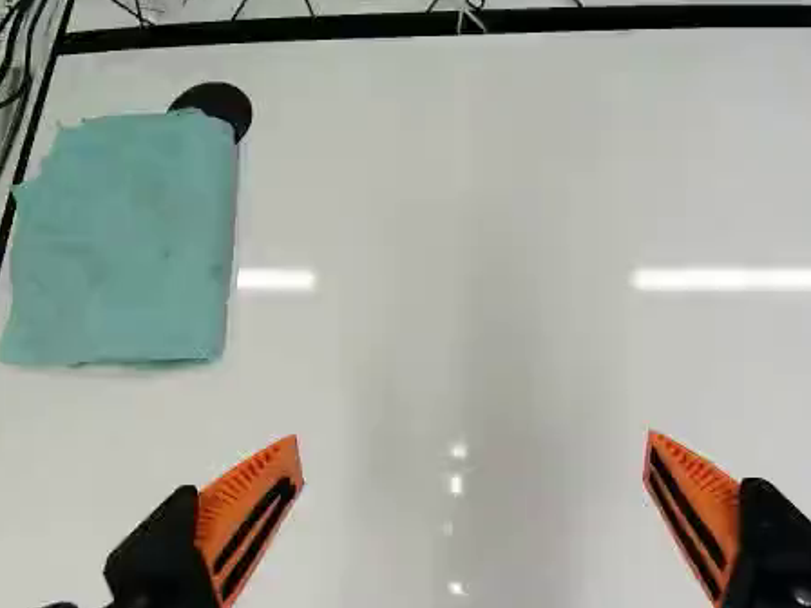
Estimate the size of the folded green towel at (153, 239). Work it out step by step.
Physical span ≈ 20.7 cm
Endpoints: (15, 233), (232, 243)
Apparent span = √((232 − 15)² + (243 − 233)²) = 217 px
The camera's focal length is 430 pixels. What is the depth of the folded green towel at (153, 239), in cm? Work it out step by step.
Distance = focal length × physical span ÷ apparent span = 430 × 20.7 ÷ 217 = 41.0 cm
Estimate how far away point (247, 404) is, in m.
0.37
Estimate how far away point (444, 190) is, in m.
0.41
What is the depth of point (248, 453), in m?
0.36
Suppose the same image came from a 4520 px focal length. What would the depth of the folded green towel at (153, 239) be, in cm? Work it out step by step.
Distance = focal length × physical span ÷ apparent span = 4520 × 20.7 ÷ 217 = 431.2 cm
